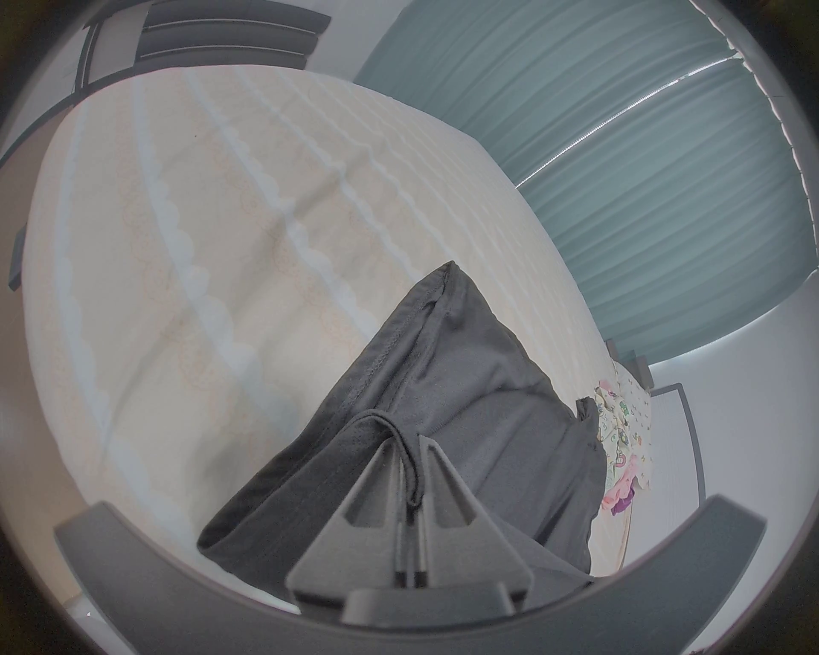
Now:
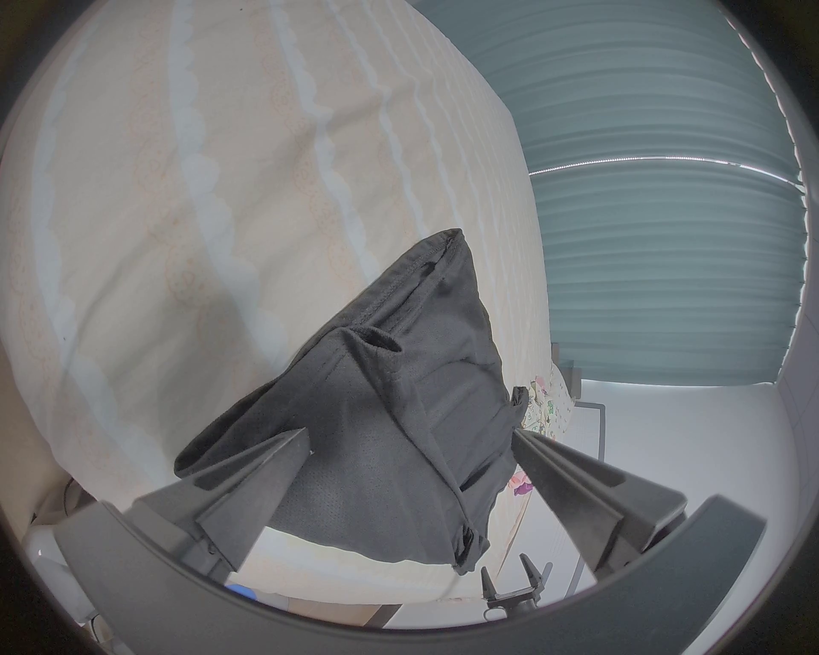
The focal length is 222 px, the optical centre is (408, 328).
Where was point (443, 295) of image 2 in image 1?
[457, 329]
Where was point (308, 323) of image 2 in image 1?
[314, 389]
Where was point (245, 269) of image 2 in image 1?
[246, 351]
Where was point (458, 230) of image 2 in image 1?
[451, 263]
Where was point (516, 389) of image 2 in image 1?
[579, 402]
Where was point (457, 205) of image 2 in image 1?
[445, 241]
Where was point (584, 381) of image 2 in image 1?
[652, 367]
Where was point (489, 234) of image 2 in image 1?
[492, 256]
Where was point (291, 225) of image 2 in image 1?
[281, 305]
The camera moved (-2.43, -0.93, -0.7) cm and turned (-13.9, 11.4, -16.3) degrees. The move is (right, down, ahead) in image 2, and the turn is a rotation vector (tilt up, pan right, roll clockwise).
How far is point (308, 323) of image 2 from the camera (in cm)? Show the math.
In image 1: (314, 389)
Lens distortion: small
Corrected for the turn = (314, 389) rotated by (13.9, -11.4, 16.3) degrees = (252, 300)
Parallax in x = 252 − 308 = -56 px
Pixels from centre = 252 − 408 = -156 px
Depth = (focal length × move right − pixels from centre × move ahead) ÷ parallax = (222 × (-2.43) − (-156) × (-0.7)) ÷ (-56) = (-539.46 − 109.2) ÷ (-56) = -648.66 ÷ (-56) = 11.6 cm
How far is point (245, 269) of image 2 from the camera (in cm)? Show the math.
In image 1: (246, 351)
Lens distortion: too large to triangulate
Estimated depth ≈ 8.5 cm
